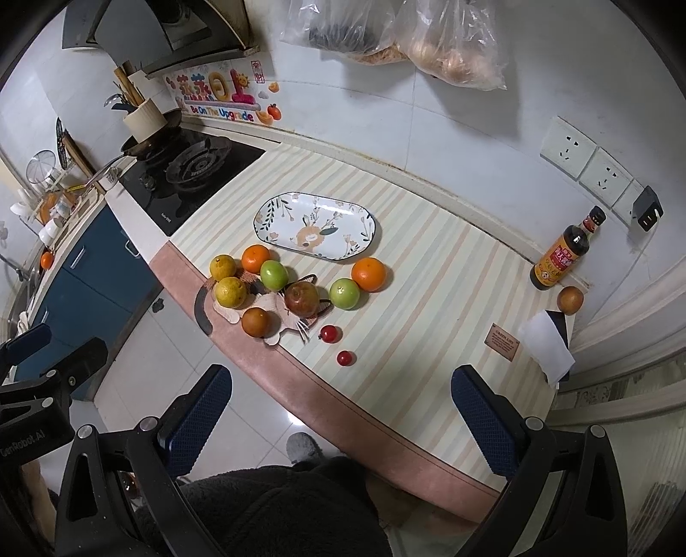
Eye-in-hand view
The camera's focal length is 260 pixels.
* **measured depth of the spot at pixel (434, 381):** 431 mm
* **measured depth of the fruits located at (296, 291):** 464 mm
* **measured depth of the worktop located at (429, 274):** 524 mm
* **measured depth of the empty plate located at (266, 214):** 598 mm
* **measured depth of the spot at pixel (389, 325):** 483 mm
